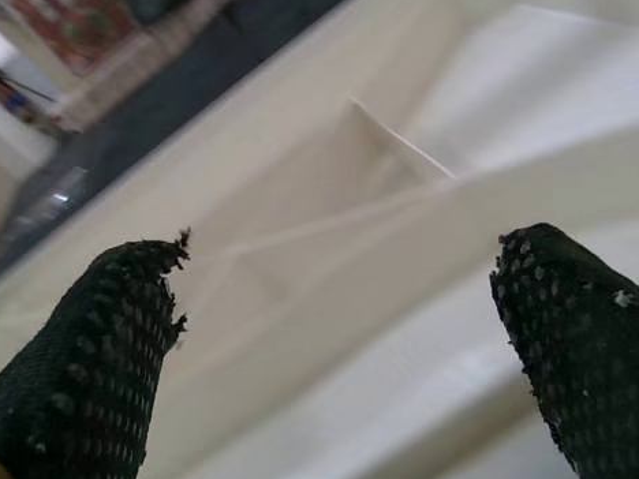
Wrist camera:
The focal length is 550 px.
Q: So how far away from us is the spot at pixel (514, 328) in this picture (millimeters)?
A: 96
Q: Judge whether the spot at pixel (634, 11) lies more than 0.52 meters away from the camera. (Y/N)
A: N.
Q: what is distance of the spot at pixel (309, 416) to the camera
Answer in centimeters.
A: 16.2
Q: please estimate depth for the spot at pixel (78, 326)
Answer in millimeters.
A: 68
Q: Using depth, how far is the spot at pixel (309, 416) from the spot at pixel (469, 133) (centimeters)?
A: 12.3
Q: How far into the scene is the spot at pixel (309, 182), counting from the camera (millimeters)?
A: 231
